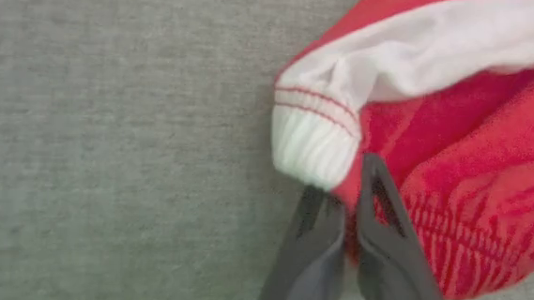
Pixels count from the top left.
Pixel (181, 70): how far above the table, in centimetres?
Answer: ~0.0 cm
